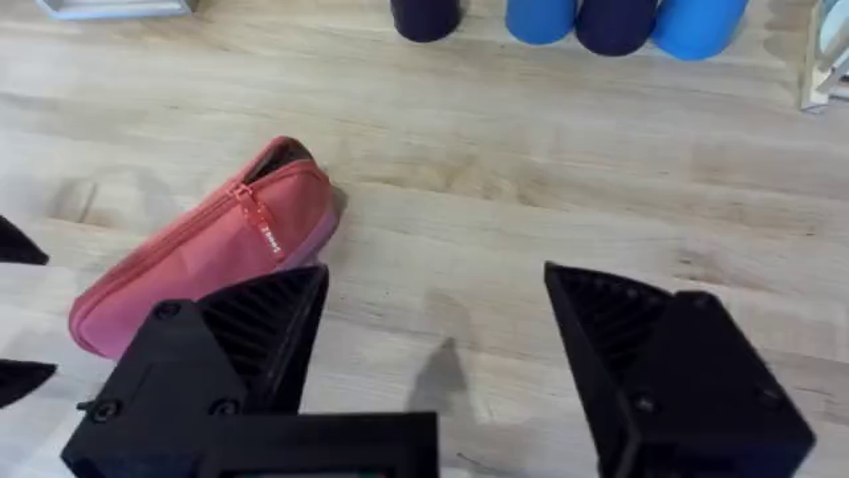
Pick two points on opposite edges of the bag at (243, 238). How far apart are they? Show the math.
Physical size ≈ 22.5 cm
Endpoints: (97, 355), (325, 174)
Apparent size = √((325 - 97)² + (355 - 174)²) = 291 px
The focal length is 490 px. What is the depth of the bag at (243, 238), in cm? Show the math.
Distance = focal length · physical size / apparent size = 490 · 22.5 / 291 = 37.9 cm
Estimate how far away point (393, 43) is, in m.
0.528
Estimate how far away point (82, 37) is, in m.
0.584
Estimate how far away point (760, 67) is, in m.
0.468
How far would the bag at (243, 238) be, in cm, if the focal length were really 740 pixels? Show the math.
Distance = focal length · physical size / apparent size = 740 · 22.5 / 291 = 57.2 cm
